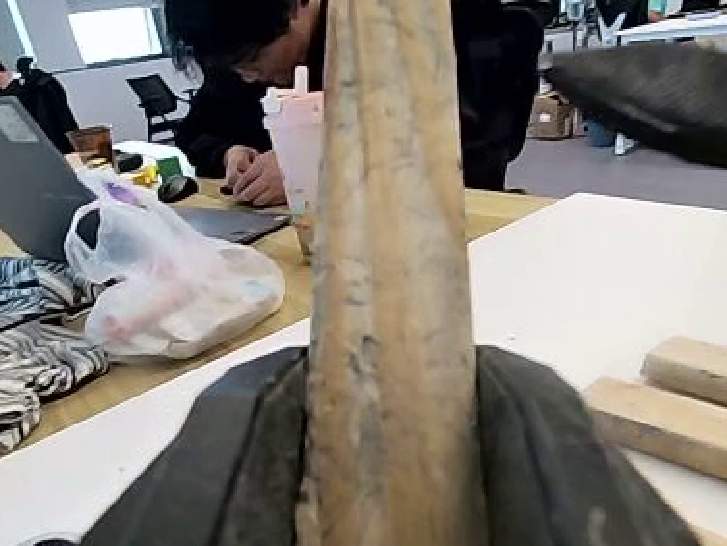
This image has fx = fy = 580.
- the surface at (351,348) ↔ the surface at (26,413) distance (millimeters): 417
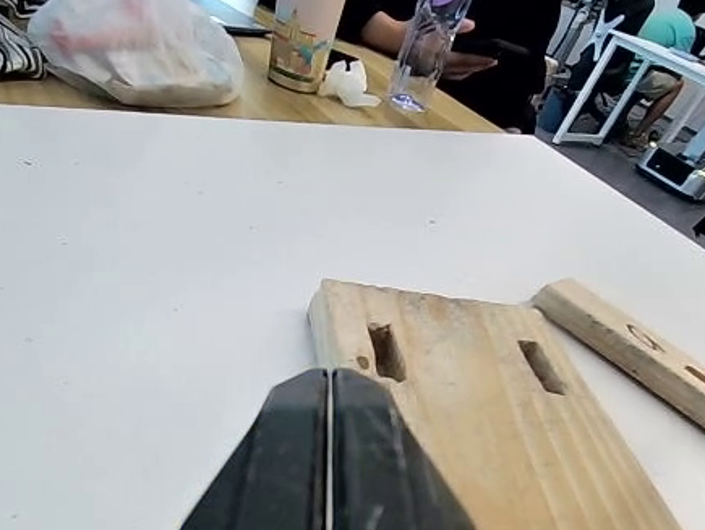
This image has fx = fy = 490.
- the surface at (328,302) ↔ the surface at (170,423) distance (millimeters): 87
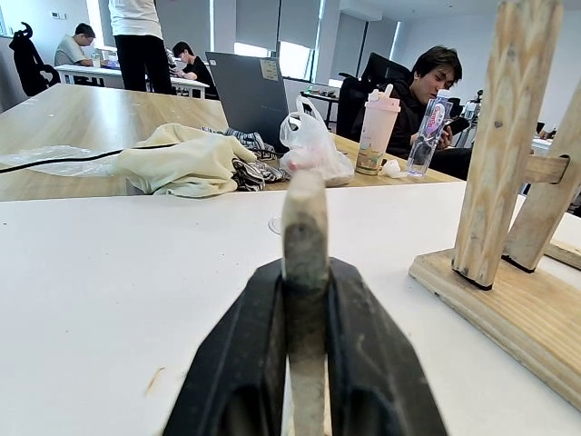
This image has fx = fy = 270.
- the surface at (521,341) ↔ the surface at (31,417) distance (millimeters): 328
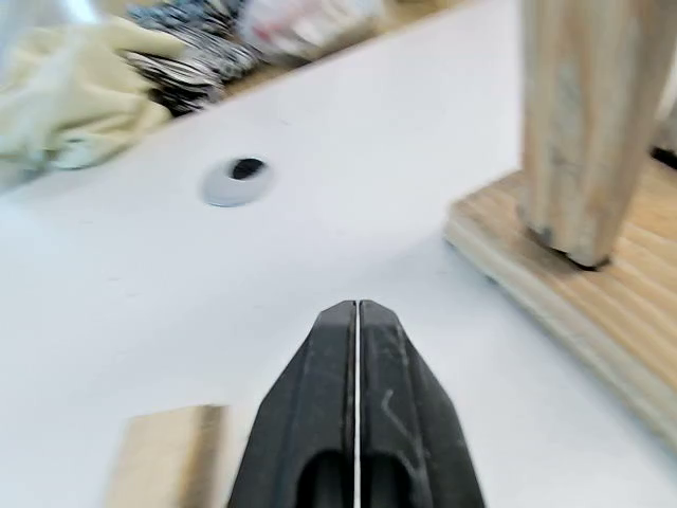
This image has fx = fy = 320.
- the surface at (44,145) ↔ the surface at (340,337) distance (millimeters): 357
